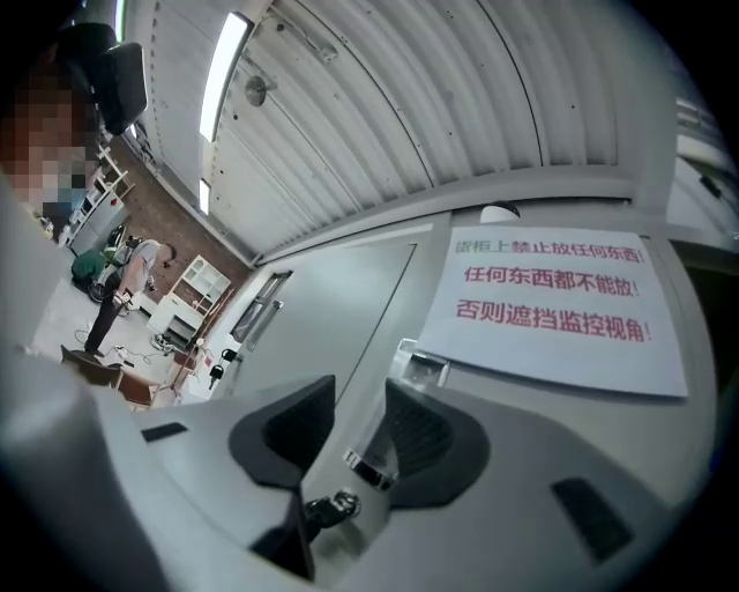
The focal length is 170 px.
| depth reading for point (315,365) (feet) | 0.6 |
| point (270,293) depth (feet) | 10.2 |
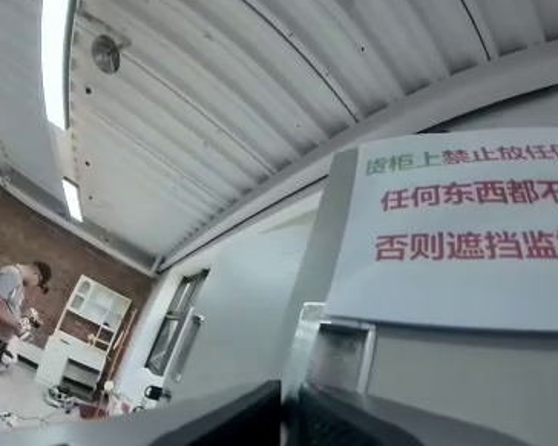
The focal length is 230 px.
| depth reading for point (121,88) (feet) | 4.7 |
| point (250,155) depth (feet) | 5.5 |
